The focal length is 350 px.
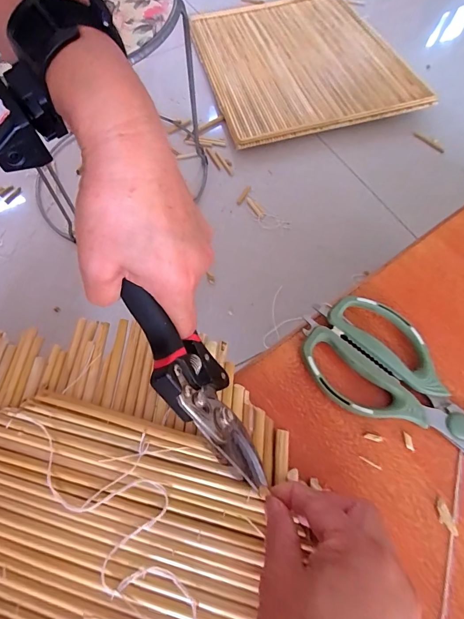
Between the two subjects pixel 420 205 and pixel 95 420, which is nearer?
pixel 95 420

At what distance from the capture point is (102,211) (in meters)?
0.158

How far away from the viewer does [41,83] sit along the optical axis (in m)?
0.167

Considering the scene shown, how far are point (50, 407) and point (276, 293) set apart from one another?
1.325 feet

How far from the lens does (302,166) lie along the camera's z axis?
27.85 inches

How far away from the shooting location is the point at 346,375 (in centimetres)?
30.9

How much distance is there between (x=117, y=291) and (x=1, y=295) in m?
0.527

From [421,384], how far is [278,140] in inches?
22.47

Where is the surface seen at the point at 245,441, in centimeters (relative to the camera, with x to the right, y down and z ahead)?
(0.6, 8.8, 25.7)

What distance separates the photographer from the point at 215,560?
0.244m

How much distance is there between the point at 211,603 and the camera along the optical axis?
0.235m

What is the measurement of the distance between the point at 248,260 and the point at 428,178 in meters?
0.444

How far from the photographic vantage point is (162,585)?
0.237m

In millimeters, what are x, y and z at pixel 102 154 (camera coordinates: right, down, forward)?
(-63, -76, 153)

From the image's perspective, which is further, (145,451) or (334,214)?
(334,214)

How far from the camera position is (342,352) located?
0.302 metres

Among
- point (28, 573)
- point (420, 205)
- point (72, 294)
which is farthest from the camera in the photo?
point (420, 205)

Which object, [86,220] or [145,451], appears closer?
[86,220]

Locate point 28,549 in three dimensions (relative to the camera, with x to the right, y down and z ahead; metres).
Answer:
(-0.140, 0.159, 0.239)

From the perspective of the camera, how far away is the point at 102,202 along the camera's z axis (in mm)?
157

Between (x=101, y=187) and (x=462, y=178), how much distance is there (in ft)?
2.593

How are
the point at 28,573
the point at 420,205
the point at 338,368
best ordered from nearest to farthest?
the point at 28,573 → the point at 338,368 → the point at 420,205

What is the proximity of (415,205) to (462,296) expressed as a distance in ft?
1.733
